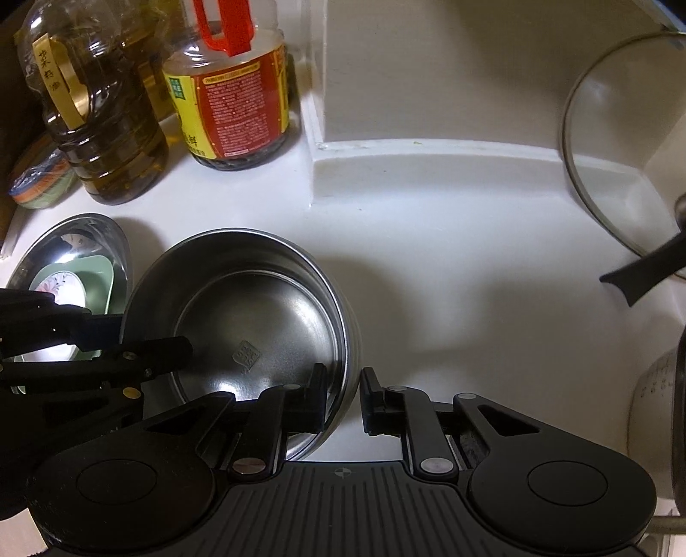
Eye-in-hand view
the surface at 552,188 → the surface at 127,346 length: 41 cm
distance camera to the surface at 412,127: 23 cm
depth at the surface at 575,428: 21 cm
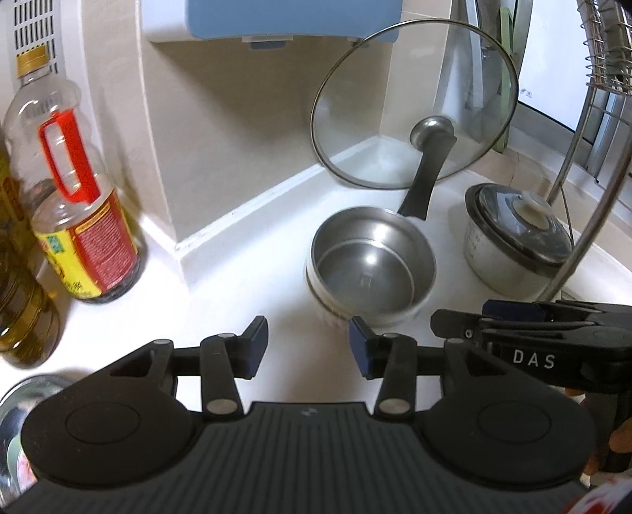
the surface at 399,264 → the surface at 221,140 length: 22 cm
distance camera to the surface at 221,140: 27 cm
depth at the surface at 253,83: 26 cm
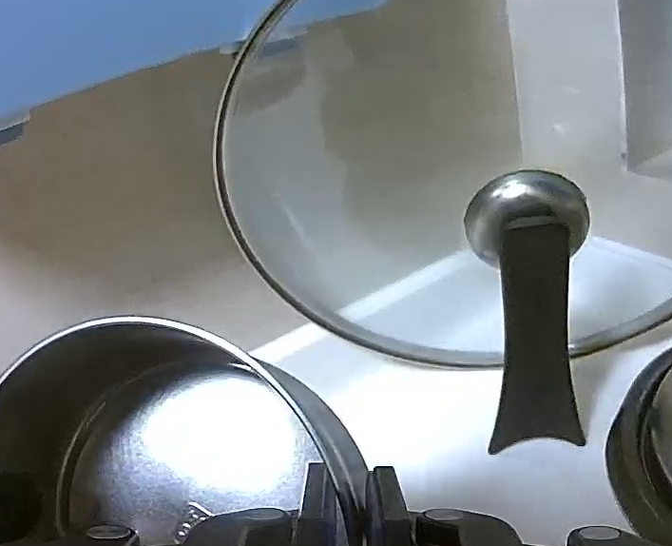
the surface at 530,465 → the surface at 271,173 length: 23 cm
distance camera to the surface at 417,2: 46 cm
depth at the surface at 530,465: 40 cm
